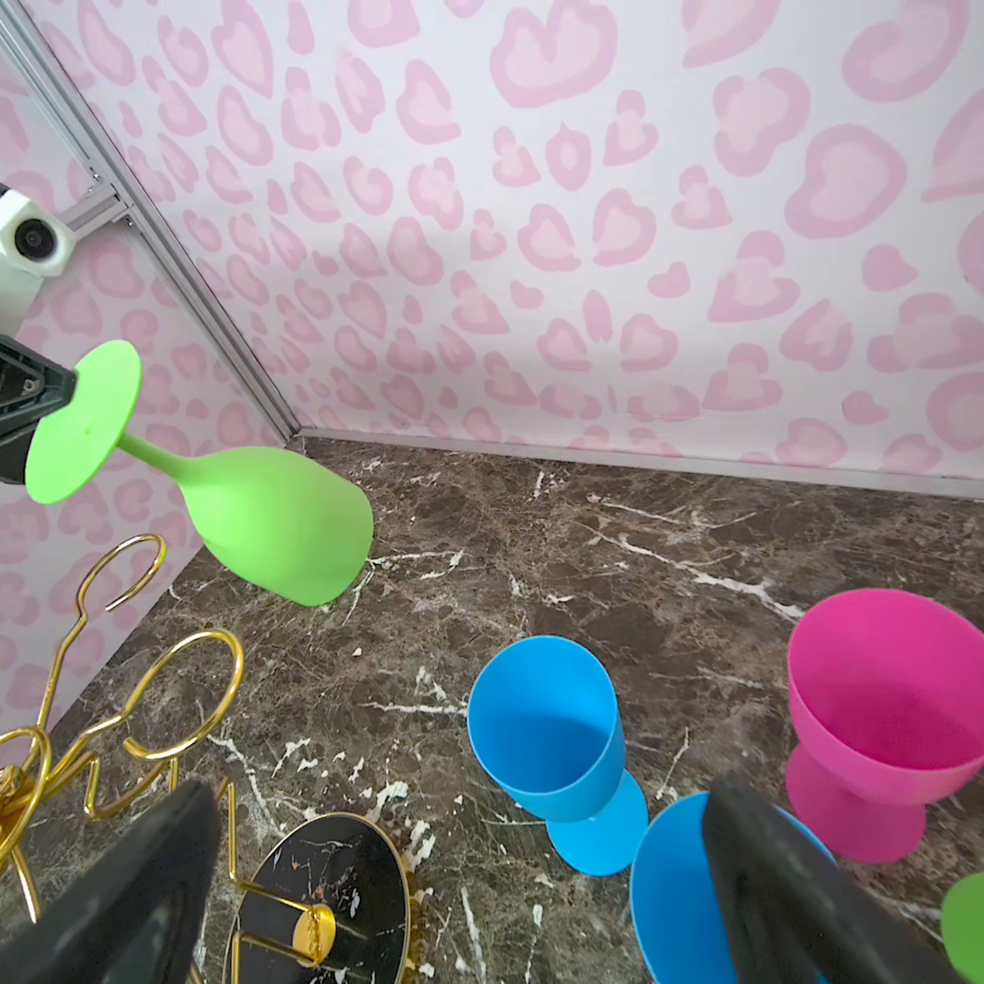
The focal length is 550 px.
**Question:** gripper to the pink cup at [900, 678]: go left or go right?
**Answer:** My answer: right.

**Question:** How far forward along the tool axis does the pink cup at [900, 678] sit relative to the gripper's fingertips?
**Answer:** I'd say 157 mm.

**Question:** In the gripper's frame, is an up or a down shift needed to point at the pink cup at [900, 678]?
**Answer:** It's down.

